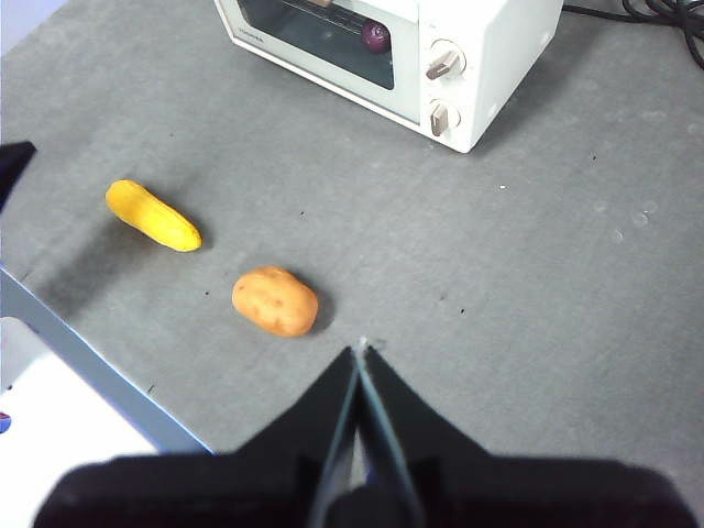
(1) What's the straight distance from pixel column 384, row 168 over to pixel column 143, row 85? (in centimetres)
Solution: 36 cm
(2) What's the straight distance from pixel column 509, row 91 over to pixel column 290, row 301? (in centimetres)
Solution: 35 cm
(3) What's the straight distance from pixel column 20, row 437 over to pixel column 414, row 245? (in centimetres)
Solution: 45 cm
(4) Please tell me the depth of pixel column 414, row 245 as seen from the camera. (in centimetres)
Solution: 55 cm
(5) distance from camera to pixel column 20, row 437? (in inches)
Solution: 20 in
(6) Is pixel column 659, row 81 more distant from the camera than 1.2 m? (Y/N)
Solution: N
